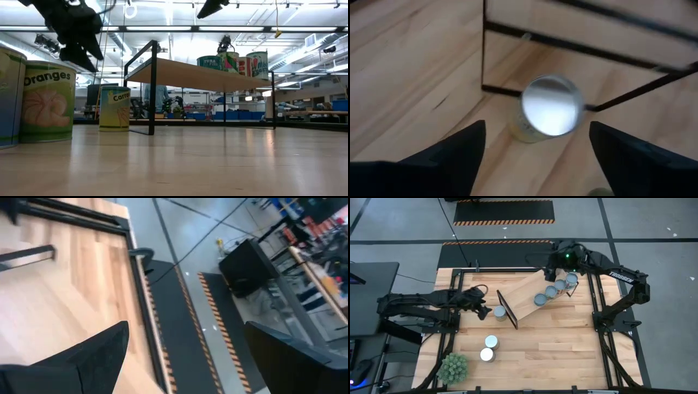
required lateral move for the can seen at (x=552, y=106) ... right
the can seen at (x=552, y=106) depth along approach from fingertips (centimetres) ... 7.7
